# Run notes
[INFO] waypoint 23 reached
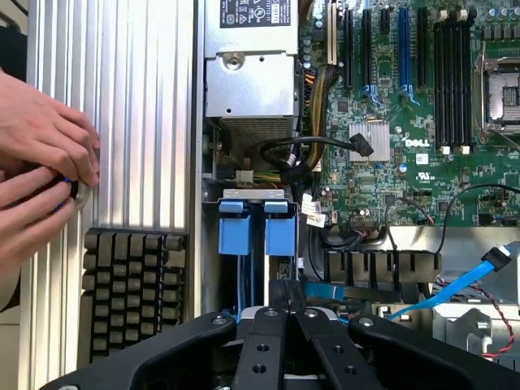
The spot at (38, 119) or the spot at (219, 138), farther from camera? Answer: The spot at (38, 119).
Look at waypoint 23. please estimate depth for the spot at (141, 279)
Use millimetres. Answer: 369 mm.
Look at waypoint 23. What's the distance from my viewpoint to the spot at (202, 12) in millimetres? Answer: 228 mm.
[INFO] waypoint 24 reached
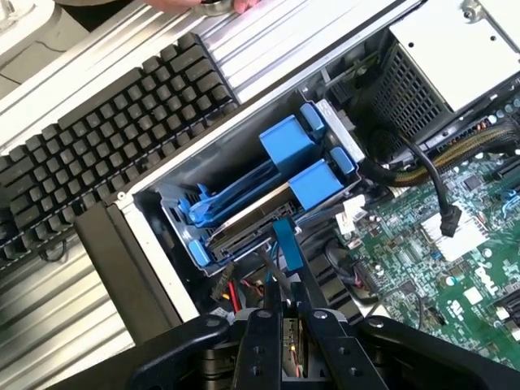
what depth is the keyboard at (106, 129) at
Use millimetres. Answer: 353 mm.
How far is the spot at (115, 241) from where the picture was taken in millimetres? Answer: 191 mm.
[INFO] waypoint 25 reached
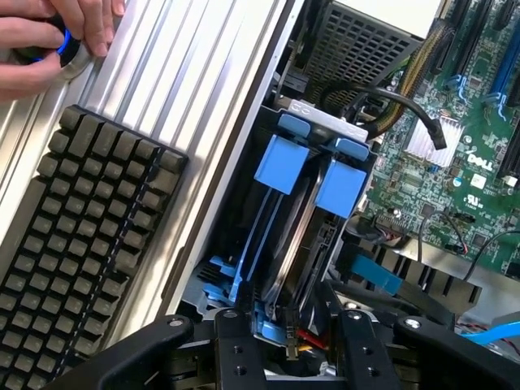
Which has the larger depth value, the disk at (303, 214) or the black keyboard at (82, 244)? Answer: The black keyboard.
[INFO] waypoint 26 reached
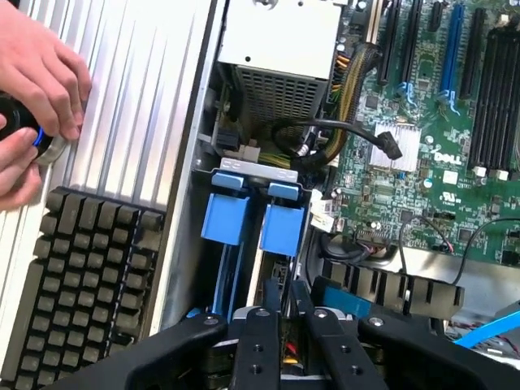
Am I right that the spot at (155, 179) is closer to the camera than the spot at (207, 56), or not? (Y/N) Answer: N.
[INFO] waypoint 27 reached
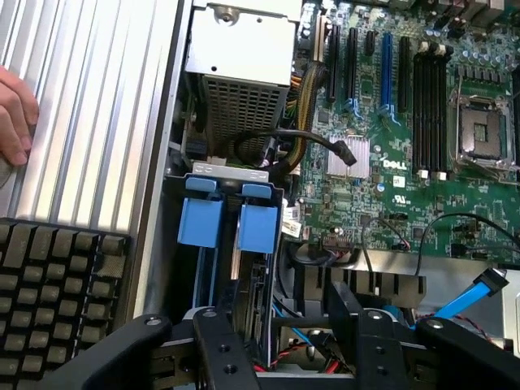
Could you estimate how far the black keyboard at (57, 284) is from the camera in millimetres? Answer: 282 mm.
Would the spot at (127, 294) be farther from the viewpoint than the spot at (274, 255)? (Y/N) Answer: Y.
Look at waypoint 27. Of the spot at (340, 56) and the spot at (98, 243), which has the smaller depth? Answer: The spot at (98, 243).
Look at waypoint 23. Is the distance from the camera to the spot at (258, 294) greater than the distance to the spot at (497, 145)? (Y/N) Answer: N.
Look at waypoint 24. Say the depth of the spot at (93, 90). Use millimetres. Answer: 397 mm.
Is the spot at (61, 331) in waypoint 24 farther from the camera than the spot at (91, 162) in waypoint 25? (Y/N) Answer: Y.
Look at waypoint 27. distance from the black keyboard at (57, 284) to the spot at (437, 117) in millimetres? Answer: 417 mm.
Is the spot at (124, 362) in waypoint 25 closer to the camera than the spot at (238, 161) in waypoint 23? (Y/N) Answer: Y.
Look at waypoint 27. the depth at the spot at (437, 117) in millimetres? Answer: 349 mm.
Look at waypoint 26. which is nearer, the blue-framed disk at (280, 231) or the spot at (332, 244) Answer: The blue-framed disk at (280, 231).
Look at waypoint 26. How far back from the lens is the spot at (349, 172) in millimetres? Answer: 312 mm.
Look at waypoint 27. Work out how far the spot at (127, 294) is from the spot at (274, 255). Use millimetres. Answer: 196 mm.
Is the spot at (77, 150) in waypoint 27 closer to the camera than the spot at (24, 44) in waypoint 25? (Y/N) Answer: N.
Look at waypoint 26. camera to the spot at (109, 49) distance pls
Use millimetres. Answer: 355 mm.
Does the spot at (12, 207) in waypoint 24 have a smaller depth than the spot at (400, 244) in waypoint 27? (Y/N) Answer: N.
